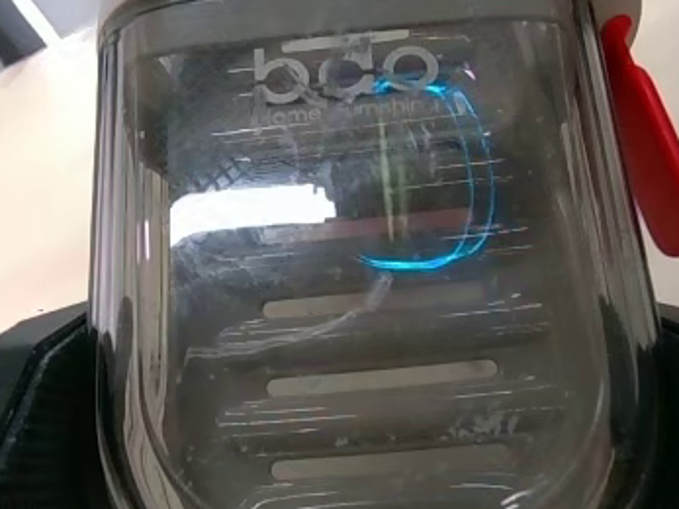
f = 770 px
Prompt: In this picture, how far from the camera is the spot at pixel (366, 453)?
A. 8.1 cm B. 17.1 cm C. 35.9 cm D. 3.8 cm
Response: A

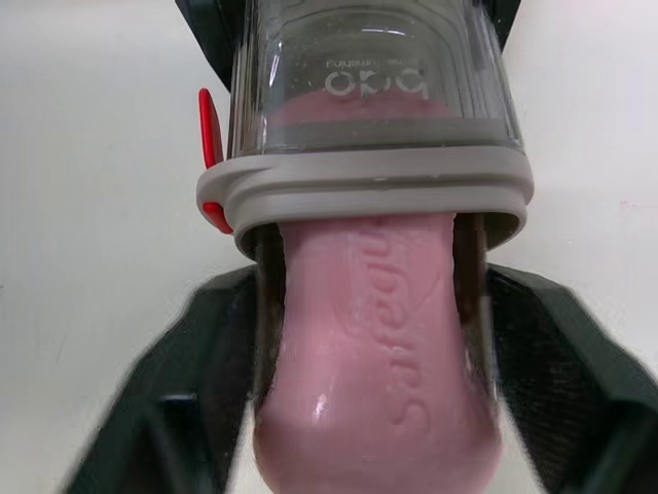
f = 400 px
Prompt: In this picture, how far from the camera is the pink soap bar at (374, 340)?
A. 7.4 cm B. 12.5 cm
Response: A

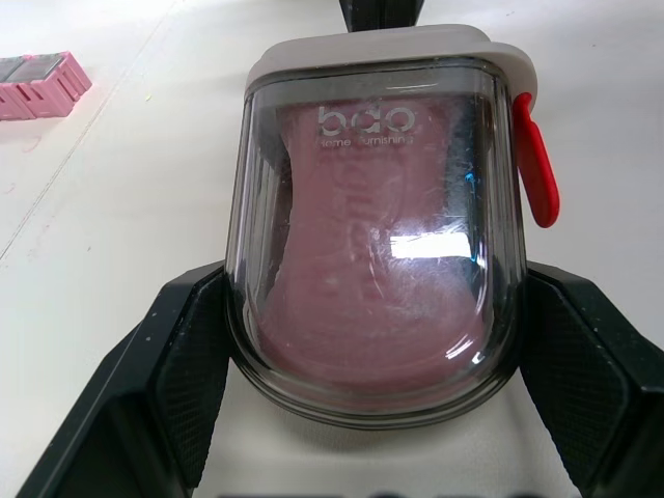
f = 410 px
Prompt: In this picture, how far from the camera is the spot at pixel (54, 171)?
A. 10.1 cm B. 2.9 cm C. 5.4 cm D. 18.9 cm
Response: D

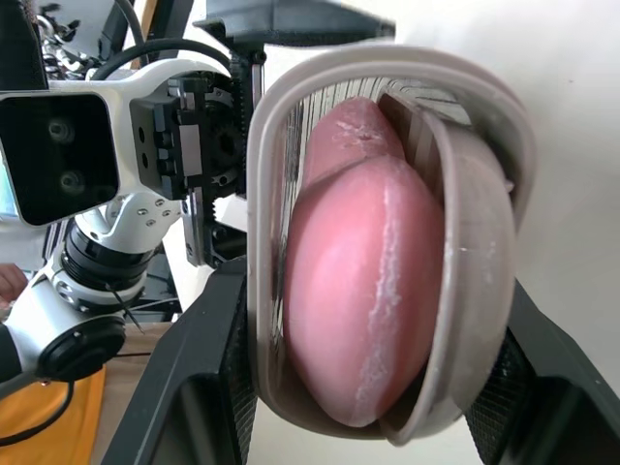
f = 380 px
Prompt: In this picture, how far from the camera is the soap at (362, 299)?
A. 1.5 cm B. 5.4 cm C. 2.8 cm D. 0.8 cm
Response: B

